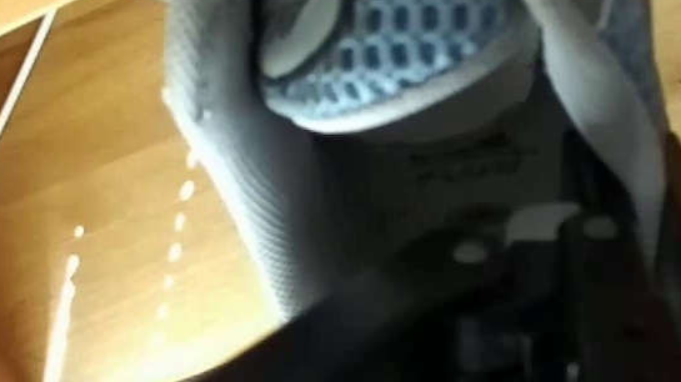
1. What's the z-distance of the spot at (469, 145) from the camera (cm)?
15.1 centimeters
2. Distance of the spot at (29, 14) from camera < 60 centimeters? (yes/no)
Yes
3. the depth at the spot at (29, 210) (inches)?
31.0 inches
